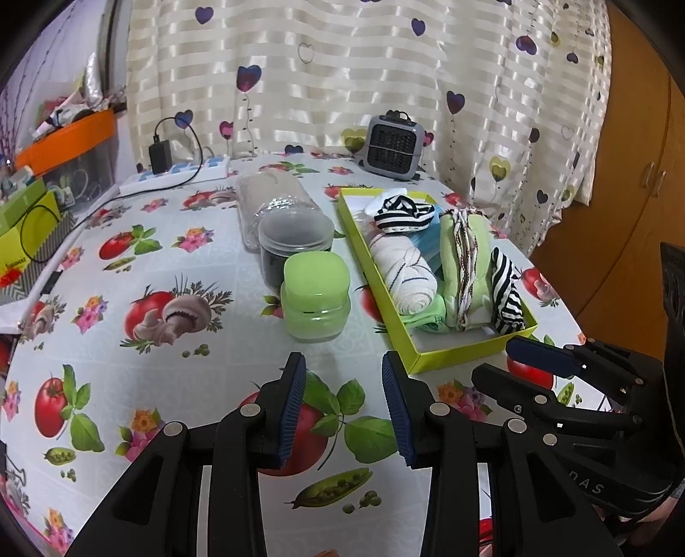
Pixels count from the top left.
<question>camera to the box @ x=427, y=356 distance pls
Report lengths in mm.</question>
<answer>184 mm.</answer>
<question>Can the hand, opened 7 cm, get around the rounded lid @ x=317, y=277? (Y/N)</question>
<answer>Y.</answer>
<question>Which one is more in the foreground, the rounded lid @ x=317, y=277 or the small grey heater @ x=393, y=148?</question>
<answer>The rounded lid.</answer>
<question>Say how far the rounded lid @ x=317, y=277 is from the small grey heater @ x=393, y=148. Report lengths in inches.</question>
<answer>16.9 in.</answer>
